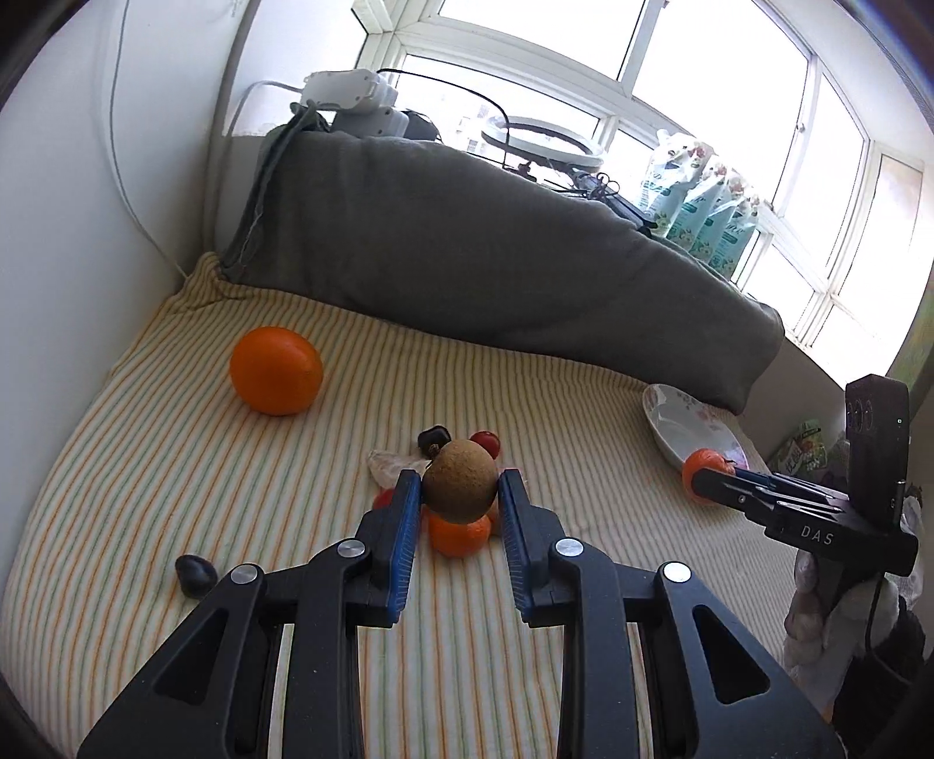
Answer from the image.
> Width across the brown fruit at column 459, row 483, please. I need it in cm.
2.3 cm
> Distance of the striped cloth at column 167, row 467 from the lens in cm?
17.1 cm
